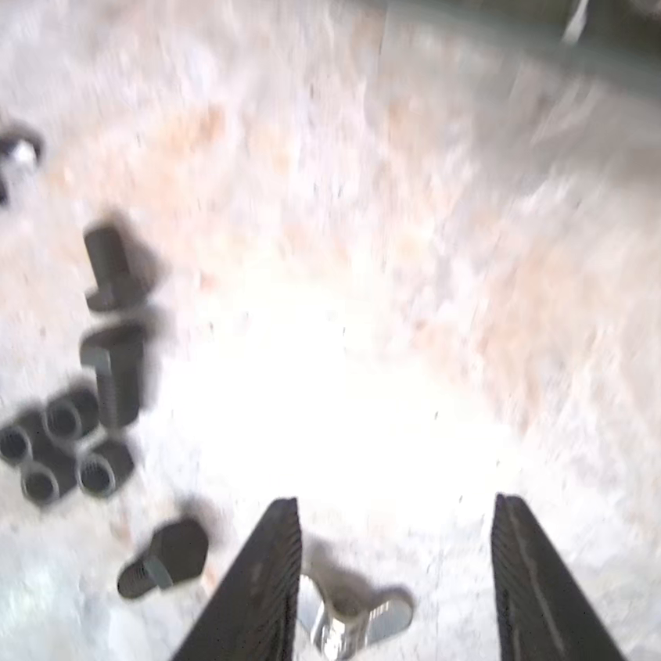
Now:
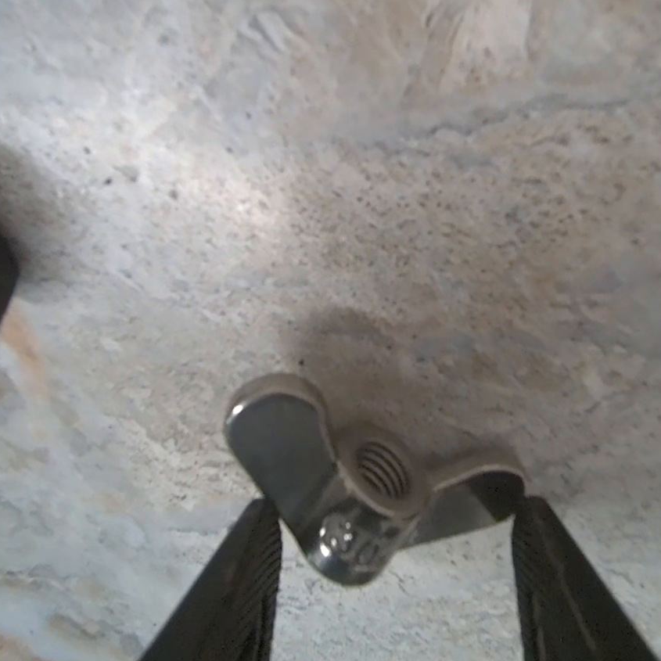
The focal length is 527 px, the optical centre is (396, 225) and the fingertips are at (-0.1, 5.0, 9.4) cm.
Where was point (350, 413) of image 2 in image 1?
[334, 586]
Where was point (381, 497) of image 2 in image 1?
[343, 621]
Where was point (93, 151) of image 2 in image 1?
[231, 494]
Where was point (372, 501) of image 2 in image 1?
[339, 623]
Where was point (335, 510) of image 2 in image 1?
[325, 628]
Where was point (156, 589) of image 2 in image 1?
out of view
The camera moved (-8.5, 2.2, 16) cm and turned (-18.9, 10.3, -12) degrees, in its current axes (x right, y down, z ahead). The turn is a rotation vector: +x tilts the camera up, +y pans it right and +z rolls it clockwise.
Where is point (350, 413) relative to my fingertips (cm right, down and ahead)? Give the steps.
Same point in image 1: (334, 586)
Lens distortion: small
Corrected for the turn = (334, 586) rotated by (18.9, -10.3, 12) degrees = (201, 355)
Parallax in x = 201 - 350 = -149 px
Pixels from centre = 201 - 396 = -195 px
Depth = (focal length * move right - pixels from centre * move ahead) / parallax = (527 * (-8.5) - (-195) * 16) / (-149) = (-4479.5 - (-3120)) / (-149) = -1359.5 / (-149) = 9.1 cm
Right of the camera: about -0.8 cm
Down from the camera: about 3.0 cm
Offset = (right, down, depth) - fingertips = (-0.8, 3.0, 9.1) - (-0.1, 5.0, 9.4) = (-0.7, -2.0, -0.3) cm
Would the fingertips close on that exact spot? no
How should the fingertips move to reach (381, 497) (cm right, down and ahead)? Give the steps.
Same point in image 1: (343, 621)
Lens distortion: small
Corrected for the turn = (343, 621) rotated by (18.9, -10.3, 12) degrees = (205, 382)
Parallax in x = 205 - 381 = -176 px
Pixels from centre = 205 - 396 = -191 px
Depth = (focal length * move right - pixels from centre * move ahead) / parallax = (527 * (-8.5) - (-191) * 16) / (-176) = (-4479.5 - (-3056)) / (-176) = -1423.5 / (-176) = 8.1 cm
Right of the camera: about -0.2 cm
Down from the camera: about 3.9 cm
Offset = (right, down, depth) - fingertips = (-0.2, 3.9, 8.1) - (-0.1, 5.0, 9.4) = (-0.1, -1.1, -1.3) cm
Would the fingertips close on that exact spot? maybe
